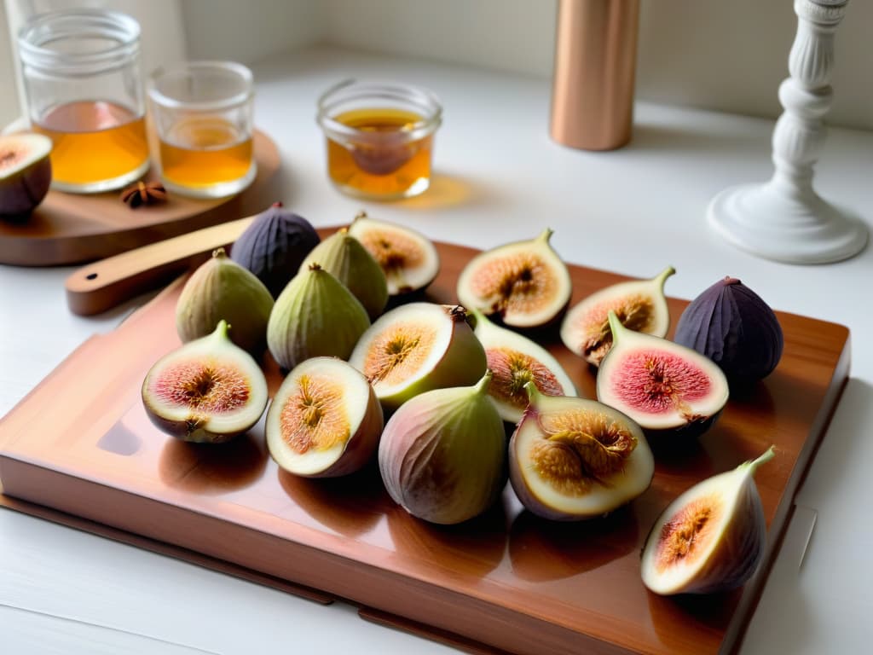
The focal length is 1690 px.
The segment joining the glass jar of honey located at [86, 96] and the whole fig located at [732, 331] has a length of 0.367 metres.
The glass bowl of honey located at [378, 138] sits 0.848 metres from the camera.
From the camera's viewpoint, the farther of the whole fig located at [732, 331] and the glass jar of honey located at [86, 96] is the glass jar of honey.
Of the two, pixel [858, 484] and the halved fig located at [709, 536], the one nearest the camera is the halved fig located at [709, 536].
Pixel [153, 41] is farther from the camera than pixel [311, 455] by 0.337 metres.
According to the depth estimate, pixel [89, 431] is 0.665 metres from the camera.
